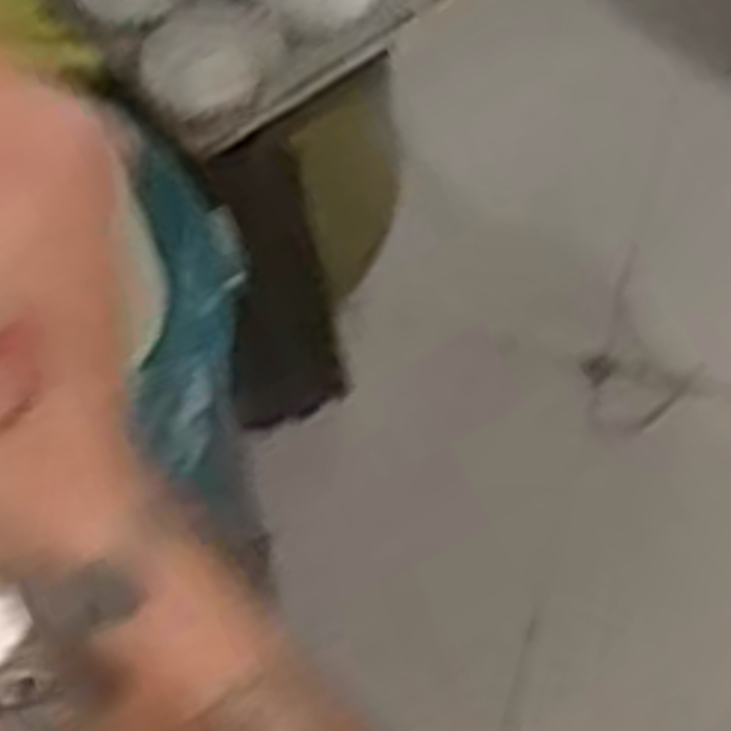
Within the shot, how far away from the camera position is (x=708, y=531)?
152.9cm

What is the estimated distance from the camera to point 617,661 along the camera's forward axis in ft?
4.931

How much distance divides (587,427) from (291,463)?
279mm

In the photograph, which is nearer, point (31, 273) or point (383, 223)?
point (31, 273)

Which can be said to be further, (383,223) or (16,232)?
(383,223)

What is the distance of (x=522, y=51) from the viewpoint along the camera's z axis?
160.0 centimetres

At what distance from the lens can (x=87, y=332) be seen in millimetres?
362

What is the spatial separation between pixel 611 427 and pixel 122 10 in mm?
638

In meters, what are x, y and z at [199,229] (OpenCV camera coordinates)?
(-0.106, -0.088, 1.098)

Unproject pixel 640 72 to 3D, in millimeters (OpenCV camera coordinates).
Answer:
(263, -280, 1607)

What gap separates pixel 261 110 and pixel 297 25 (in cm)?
6.5

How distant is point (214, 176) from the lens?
4.021ft

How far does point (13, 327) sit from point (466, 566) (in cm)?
123.0

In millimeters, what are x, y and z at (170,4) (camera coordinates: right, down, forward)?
(-135, -250, 1176)

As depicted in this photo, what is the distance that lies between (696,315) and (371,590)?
396 millimetres

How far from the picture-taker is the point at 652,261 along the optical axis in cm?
160.3

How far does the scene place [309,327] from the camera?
1.486 m

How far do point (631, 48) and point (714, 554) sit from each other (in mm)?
486

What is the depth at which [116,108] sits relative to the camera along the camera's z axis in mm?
1178

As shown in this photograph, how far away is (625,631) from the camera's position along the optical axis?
4.960 feet
